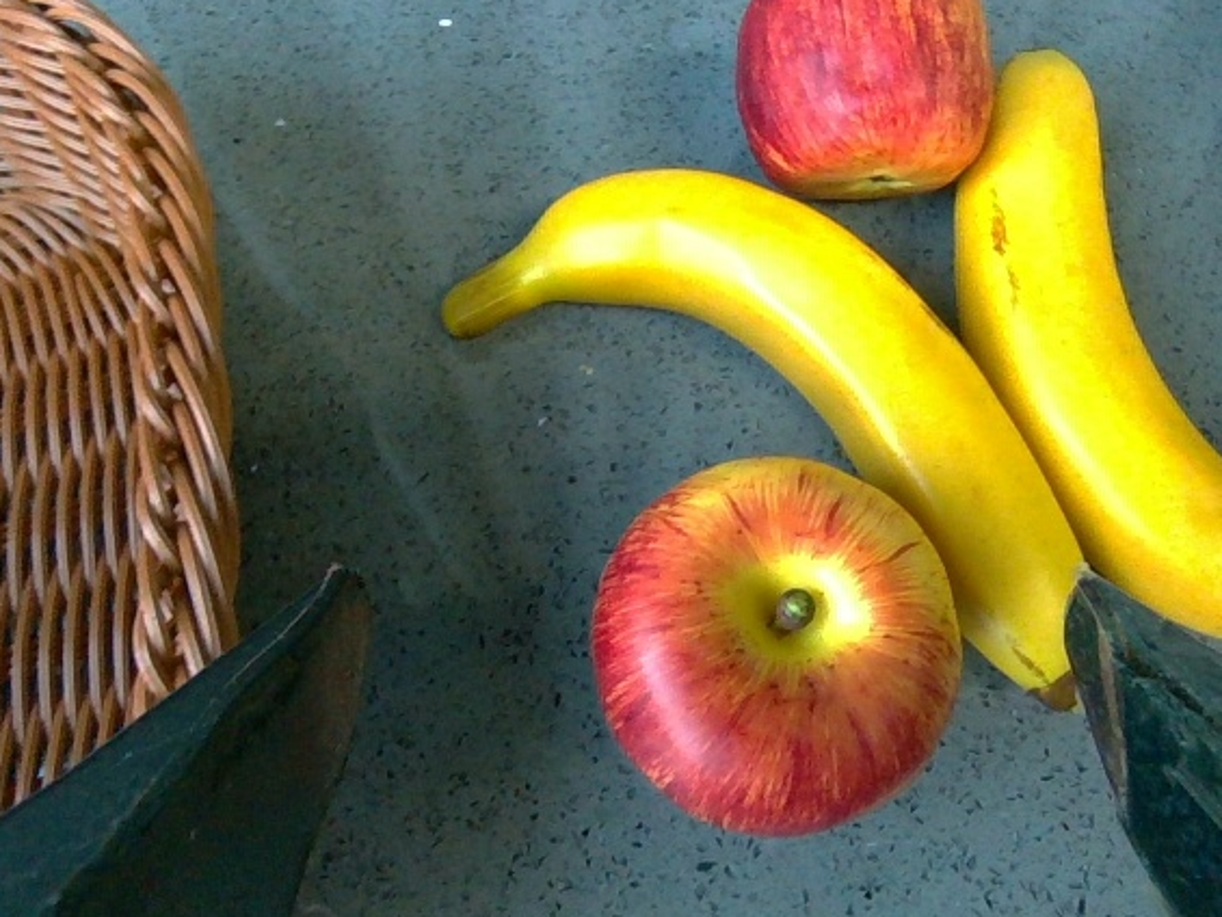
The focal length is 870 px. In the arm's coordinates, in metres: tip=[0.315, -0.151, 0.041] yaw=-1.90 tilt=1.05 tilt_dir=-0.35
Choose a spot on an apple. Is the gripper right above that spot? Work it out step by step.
Apple: at (775, 634)
Going straight down, the gripper lands at: (662, 699)
Offset right in the image ~ 0.021 m
Offset up in the image ~ 0.012 m
Image right, in the arm's axes = (cos(yaw), sin(yaw)) = (cos(-1.90), sin(-1.90)) = (-0.323, -0.946)
Image up, in the arm's axes = (-sin(yaw), cos(yaw)) = (0.946, -0.323)
Move = offset right * image right + offset up * image up = 0.021 * (-0.323, -0.946) + 0.012 * (0.946, -0.323) = (0.005, -0.024) m
Target = tip + move = (0.315, -0.151) + (0.005, -0.024) = (0.320, -0.175) m
Distance to move = sqrt(0.005**2 + (-0.024)**2) = 0.025 m
Lined up (within 0.02 m)? 0.025 >= 0.02, so no
